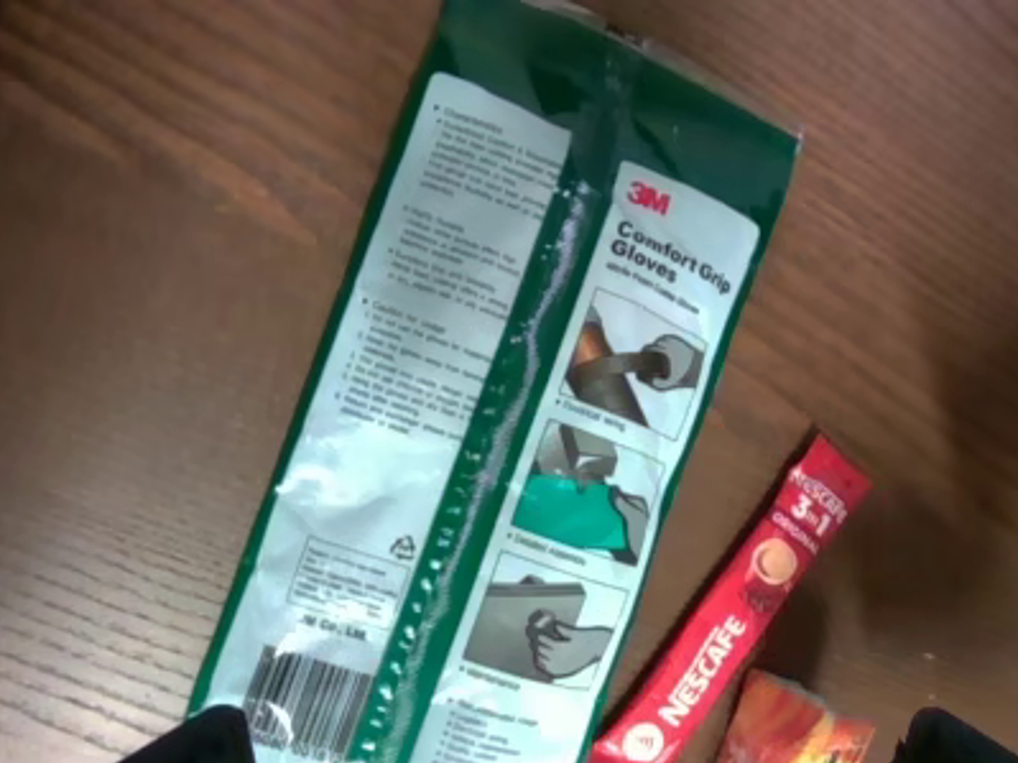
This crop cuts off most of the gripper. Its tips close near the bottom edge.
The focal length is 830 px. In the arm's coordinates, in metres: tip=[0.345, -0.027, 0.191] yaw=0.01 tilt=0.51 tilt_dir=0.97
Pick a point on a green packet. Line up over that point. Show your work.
Green packet: pixel (575, 205)
Going straight down, the gripper lands at: (393, 537)
Offset right in the picture ~ 0.060 m
Offset up in the picture ~ 0.112 m
Picture right, in the arm's axes = (cos(yaw), sin(yaw)) = (cos(0.01), sin(0.01)) = (1.000, 0.010)
Picture up, in the arm's axes = (-sin(yaw), cos(yaw)) = (-0.010, 1.000)
Move = offset right * picture right + offset up * picture up = 0.060 * (1.000, 0.010) + 0.112 * (-0.010, 1.000) = (0.059, 0.113) m
Goal = tip + move = (0.345, -0.027) + (0.059, 0.113) = (0.404, 0.086) m
Distance to move = sqrt(0.059**2 + 0.113**2) = 0.127 m
Lined up before the move (within 0.02 m)? 0.127 >= 0.02, so no
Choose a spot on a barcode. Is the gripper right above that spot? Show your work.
Barcode: pixel (302, 700)
Going straight down, the gripper lands at: (393, 537)
Offset right in the picture ~ -0.030 m
Offset up in the picture ~ -0.052 m
Picture right, in the arm's axes = (cos(yaw), sin(yaw)) = (cos(0.01), sin(0.01)) = (1.000, 0.010)
Picture up, in the arm's axes = (-sin(yaw), cos(yaw)) = (-0.010, 1.000)
Move = offset right * picture right + offset up * picture up = -0.030 * (1.000, 0.010) + (-0.052) * (-0.010, 1.000) = (-0.029, -0.052) m
Goal = tip + move = (0.345, -0.027) + (-0.029, -0.052) = (0.316, -0.079) m
Distance to move = sqrt((-0.029)**2 + (-0.052)**2) = 0.060 m
Lined up (within 0.02 m)? 0.060 >= 0.02, so no
